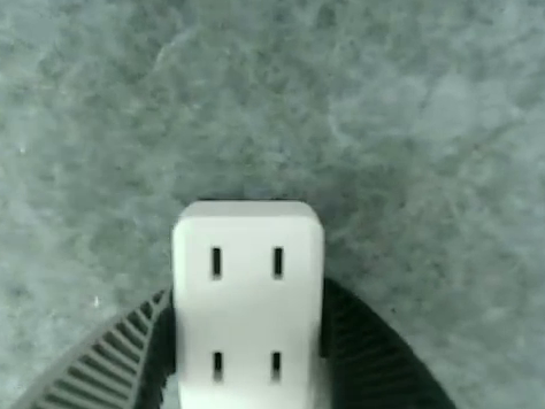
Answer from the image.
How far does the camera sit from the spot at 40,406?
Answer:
About 3.3 in
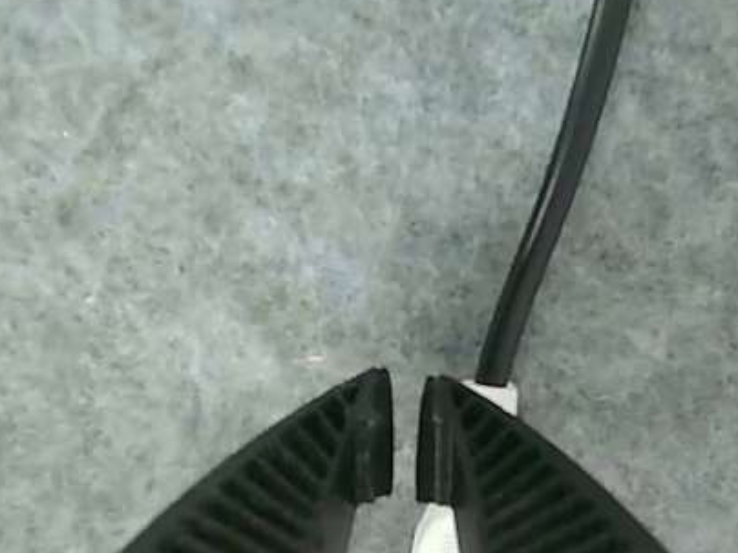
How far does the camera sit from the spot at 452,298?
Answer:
About 5.3 in
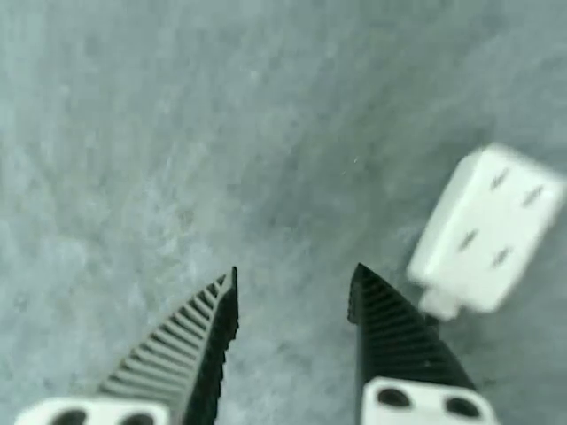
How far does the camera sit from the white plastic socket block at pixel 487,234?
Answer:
About 5.5 in
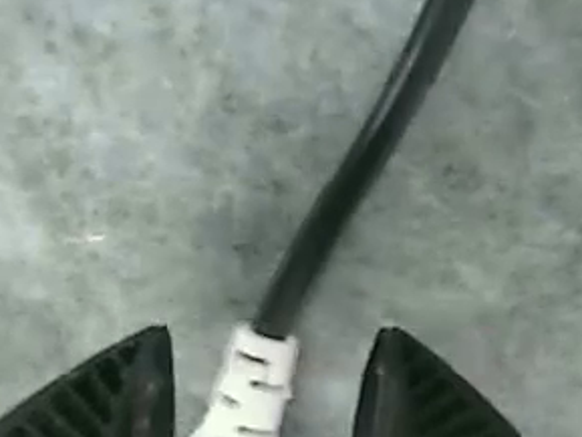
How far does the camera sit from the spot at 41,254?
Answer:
About 5.0 in
